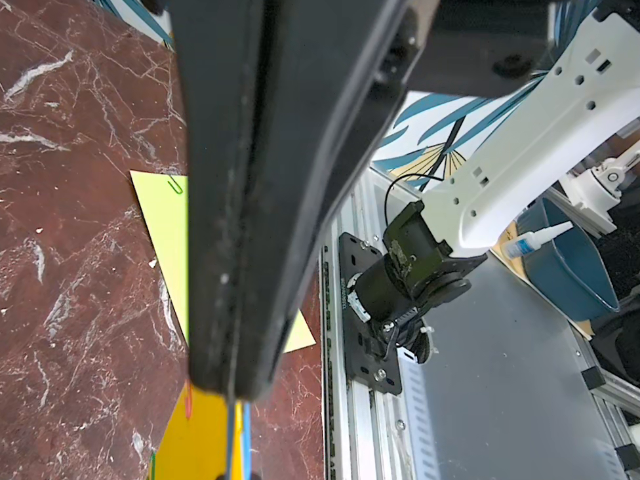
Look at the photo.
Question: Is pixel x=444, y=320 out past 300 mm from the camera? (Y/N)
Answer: Y

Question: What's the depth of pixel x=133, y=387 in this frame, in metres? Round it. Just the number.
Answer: 0.32

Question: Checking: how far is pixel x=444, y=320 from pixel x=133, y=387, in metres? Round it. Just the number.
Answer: 0.45

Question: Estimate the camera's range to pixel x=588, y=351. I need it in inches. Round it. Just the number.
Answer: 35

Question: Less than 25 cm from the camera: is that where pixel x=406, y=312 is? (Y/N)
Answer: N

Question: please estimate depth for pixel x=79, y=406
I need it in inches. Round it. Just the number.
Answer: 11

